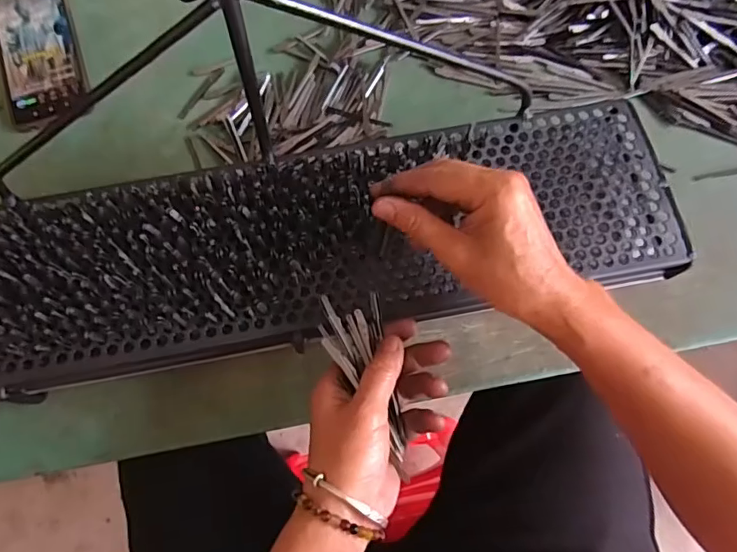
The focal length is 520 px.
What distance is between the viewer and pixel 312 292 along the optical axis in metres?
0.378

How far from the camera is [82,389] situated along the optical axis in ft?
1.340

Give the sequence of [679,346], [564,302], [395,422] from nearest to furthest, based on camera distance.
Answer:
[564,302] → [395,422] → [679,346]

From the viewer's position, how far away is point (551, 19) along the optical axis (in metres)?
0.528

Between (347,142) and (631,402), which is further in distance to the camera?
(347,142)

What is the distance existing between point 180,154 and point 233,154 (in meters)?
0.052

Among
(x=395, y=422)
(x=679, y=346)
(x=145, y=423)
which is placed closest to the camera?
(x=395, y=422)

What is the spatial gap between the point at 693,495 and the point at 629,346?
9.6 cm

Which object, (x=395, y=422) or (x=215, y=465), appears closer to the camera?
(x=395, y=422)

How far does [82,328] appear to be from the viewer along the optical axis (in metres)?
0.352

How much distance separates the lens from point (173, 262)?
1.182ft

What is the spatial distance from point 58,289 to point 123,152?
17.7 centimetres

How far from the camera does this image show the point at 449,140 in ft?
1.359

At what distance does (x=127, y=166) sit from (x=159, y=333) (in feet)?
0.648

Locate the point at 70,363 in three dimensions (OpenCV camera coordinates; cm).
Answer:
(-21.2, 6.2, 35.6)

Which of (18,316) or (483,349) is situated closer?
(18,316)

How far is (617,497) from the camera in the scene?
1.484 ft

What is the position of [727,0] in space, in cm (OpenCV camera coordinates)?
(33.0, -25.6, 50.5)

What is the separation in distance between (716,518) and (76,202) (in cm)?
46.0

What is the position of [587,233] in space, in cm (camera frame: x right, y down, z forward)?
(16.3, -3.3, 40.7)

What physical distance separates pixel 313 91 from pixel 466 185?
25.9 centimetres

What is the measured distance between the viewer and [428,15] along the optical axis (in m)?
0.527

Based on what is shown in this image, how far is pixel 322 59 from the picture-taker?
0.508m
